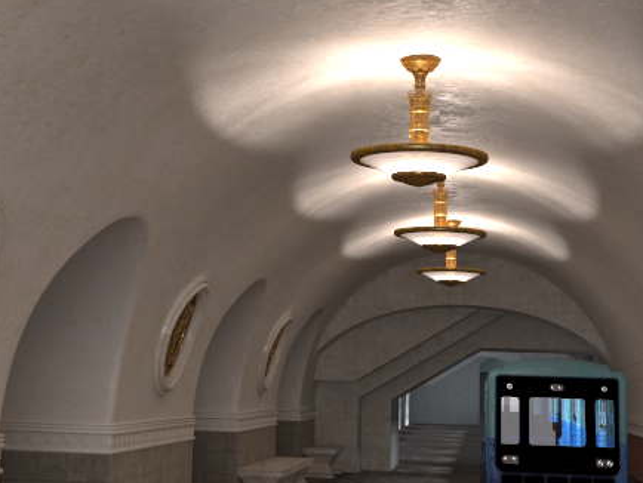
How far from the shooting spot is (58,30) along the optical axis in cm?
669

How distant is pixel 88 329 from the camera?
11.5 m

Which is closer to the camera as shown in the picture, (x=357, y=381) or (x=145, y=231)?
(x=145, y=231)

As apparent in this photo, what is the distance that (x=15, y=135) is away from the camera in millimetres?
7306

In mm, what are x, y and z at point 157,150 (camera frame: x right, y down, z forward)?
(-1179, -656, 9420)

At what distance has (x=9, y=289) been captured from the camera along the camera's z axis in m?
8.49

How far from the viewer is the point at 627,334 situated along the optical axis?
1954cm

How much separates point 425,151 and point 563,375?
12640 mm

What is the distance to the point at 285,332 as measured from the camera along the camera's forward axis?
19509 millimetres

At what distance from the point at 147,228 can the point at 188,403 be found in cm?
427

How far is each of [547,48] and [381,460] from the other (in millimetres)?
18156

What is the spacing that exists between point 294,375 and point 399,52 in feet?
47.4

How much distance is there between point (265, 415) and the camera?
1958 centimetres

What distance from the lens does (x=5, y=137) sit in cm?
720

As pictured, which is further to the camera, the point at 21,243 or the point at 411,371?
the point at 411,371

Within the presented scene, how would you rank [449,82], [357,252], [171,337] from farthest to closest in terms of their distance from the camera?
[357,252] → [171,337] → [449,82]

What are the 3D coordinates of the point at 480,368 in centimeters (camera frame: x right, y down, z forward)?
(742, 586, 6213)

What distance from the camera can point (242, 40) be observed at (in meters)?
8.35

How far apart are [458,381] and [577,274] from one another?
137ft

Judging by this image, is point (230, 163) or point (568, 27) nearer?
point (568, 27)

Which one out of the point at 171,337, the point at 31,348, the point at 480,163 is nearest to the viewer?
the point at 480,163

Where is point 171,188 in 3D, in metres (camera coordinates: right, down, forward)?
(-1.19, -0.42, 10.39)

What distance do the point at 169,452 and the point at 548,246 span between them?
7.61 m
